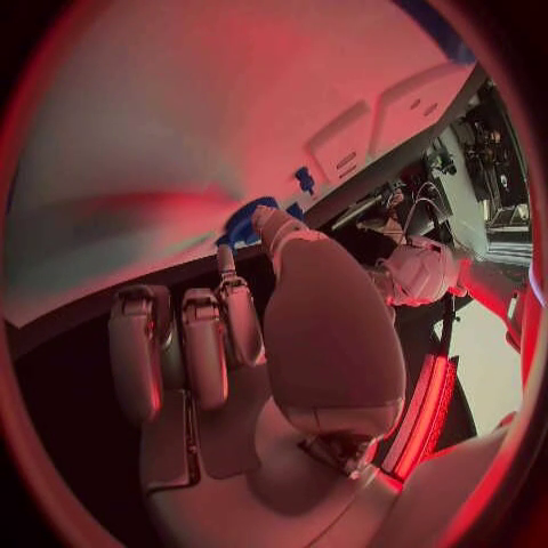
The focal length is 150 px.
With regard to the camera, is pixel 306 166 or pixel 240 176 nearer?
pixel 240 176

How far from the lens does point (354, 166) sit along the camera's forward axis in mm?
156

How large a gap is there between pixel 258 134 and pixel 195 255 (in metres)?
0.142

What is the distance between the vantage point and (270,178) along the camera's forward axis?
0.116 m

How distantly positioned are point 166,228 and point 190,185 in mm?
39

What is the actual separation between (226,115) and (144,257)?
11.3cm

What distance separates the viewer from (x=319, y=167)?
5.38 inches

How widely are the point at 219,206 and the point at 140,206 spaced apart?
0.060 m

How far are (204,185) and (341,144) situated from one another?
0.351 feet

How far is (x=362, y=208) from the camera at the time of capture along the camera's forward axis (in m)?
1.253

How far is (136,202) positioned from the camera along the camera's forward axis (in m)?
0.056

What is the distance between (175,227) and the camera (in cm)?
10.0

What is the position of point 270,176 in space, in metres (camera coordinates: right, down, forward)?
(0.000, -0.062, 0.113)

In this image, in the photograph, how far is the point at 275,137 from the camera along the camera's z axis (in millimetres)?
74

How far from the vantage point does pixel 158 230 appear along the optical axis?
8.9 cm

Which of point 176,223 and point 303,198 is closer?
point 176,223

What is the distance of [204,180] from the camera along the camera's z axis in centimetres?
7.8

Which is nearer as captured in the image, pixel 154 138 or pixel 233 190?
pixel 154 138

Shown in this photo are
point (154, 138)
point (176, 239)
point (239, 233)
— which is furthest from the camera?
point (239, 233)

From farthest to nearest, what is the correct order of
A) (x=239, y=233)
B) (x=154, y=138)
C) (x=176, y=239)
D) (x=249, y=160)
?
(x=239, y=233) > (x=176, y=239) > (x=249, y=160) > (x=154, y=138)

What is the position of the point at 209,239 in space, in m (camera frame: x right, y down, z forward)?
(-0.065, -0.030, 0.157)

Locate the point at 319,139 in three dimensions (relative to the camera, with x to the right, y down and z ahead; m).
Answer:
(0.036, -0.078, 0.092)

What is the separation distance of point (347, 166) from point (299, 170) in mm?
67
